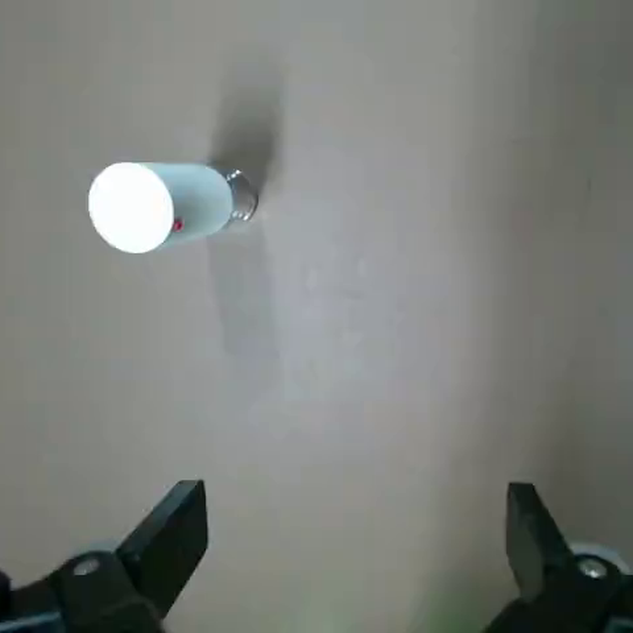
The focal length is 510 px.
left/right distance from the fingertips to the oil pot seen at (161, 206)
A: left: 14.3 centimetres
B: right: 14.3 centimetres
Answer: A
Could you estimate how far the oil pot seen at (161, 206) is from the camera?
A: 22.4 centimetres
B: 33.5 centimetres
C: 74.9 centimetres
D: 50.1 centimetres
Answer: B
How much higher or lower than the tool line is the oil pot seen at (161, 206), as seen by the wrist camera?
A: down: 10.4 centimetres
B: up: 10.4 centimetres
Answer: B
